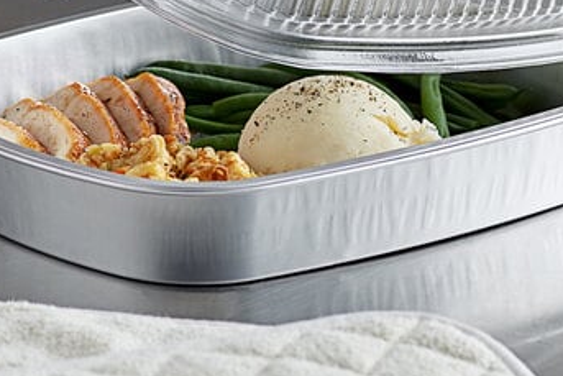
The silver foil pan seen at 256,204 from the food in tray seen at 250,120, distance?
approx. 8.8 cm
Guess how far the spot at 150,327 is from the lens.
approx. 78.8 cm
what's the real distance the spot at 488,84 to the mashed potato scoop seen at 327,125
approx. 11.1 cm
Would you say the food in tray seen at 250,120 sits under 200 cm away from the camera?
yes
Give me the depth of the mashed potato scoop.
approx. 88.1 cm
